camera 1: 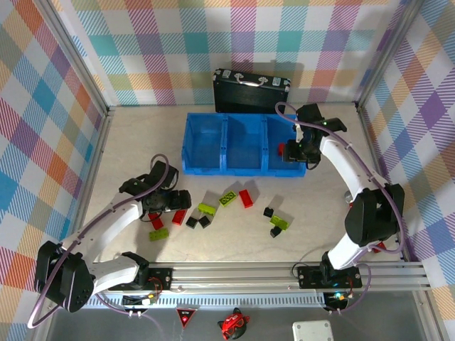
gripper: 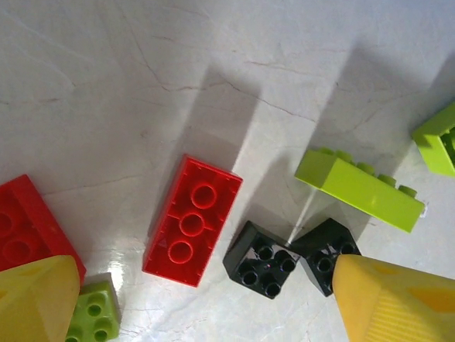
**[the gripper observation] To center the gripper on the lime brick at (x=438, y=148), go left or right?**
Right for the lime brick at (x=438, y=148).

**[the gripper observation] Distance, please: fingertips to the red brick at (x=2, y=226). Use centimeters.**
11.0 cm from the fingertips.

